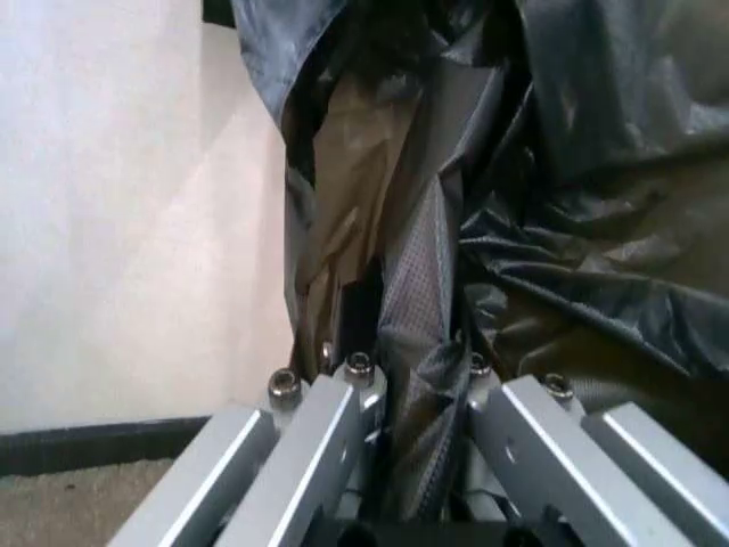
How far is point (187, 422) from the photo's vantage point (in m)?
0.449

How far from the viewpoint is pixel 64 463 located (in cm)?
41.3

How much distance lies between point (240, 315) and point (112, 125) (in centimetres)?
18.1

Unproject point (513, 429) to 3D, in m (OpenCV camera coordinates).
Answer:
(0.031, 0.024, 0.076)

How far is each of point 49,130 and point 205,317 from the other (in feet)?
0.581

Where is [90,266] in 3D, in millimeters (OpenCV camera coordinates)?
(-239, -6, 322)

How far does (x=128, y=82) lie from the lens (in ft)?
0.890

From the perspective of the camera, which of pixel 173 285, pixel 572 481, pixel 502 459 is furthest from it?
pixel 173 285

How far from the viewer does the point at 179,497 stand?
0.062m

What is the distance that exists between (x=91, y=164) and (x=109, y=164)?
0.012m

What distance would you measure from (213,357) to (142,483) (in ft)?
0.522

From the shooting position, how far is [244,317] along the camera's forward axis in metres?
0.407

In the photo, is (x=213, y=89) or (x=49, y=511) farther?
(x=49, y=511)

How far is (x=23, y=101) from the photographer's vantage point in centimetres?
25.5

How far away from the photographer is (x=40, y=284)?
31.5 centimetres

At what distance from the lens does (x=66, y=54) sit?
0.252 metres

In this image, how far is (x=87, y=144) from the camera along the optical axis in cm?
28.0

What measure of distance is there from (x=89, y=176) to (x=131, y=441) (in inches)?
10.14

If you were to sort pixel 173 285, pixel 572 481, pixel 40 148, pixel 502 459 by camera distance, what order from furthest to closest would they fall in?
pixel 173 285 → pixel 40 148 → pixel 502 459 → pixel 572 481

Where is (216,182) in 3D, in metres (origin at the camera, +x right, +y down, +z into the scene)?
(-0.129, -0.062, 0.330)

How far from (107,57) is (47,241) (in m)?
0.130

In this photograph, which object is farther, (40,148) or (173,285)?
(173,285)
